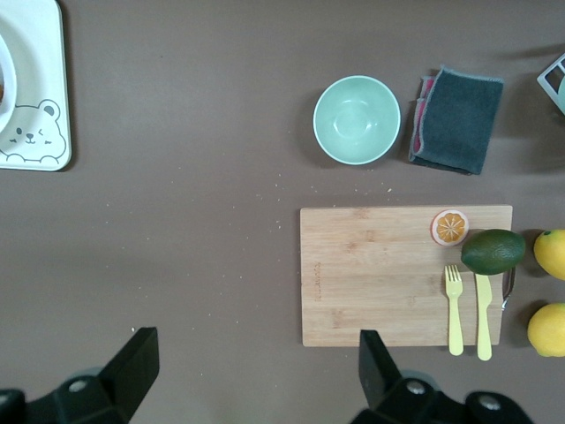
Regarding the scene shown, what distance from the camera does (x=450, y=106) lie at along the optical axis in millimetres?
497

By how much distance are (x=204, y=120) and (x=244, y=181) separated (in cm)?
11.3

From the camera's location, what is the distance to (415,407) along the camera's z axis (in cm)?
9.5

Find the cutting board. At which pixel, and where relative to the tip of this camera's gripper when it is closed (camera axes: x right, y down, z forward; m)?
(380, 273), offset (0.164, 0.037, 0.387)

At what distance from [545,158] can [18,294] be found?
905mm

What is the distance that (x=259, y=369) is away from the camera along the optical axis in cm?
61.0

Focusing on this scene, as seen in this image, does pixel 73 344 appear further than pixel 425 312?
Yes

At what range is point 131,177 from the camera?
55.5 centimetres

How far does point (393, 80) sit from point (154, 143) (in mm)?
381

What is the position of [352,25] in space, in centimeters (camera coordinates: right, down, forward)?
(10.0, -27.7, 49.9)

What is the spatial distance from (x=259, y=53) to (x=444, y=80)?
27.4 centimetres

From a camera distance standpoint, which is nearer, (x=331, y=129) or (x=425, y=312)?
(x=331, y=129)

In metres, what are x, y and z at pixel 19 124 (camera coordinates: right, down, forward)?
(-0.425, -0.143, 0.543)

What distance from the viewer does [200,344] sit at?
60.6cm

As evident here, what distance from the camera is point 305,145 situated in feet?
1.748

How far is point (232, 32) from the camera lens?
50.8cm

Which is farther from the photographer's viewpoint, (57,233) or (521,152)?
(57,233)

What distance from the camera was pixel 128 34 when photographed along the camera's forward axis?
1.689 ft
